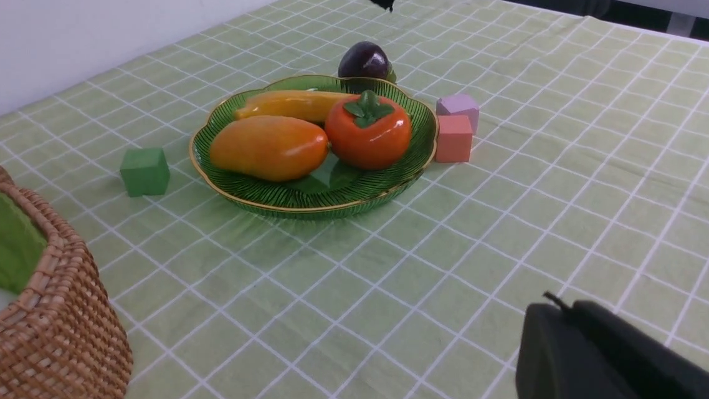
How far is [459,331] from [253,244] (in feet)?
0.647

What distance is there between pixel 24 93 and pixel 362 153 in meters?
0.472

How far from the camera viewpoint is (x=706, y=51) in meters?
0.788

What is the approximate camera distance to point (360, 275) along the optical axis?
0.471 m

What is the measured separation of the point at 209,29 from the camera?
0.891 m

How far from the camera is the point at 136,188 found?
21.99 inches

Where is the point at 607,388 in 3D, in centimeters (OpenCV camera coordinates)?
(3.9, 2.9, 8.7)

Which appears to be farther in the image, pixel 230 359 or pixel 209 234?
pixel 209 234

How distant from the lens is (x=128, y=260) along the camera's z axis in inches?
19.33

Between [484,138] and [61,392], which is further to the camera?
[484,138]

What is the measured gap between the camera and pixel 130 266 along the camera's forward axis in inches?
19.09

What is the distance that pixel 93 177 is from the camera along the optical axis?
0.595 m

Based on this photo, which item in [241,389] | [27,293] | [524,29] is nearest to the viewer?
[27,293]

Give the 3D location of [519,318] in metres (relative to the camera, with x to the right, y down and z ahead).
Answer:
(0.125, 0.091, 0.431)

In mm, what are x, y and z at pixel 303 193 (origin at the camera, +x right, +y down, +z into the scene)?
(-50, -6, 549)

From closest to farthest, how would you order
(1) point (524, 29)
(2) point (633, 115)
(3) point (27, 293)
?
1. (3) point (27, 293)
2. (2) point (633, 115)
3. (1) point (524, 29)

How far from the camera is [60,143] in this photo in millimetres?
652

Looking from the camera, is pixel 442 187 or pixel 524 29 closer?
pixel 442 187

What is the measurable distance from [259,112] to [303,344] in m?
0.290

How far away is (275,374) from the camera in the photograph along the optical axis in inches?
15.46

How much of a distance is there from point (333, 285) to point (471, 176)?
8.00 inches

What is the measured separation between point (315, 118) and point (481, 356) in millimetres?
304

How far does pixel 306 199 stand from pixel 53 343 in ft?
0.919
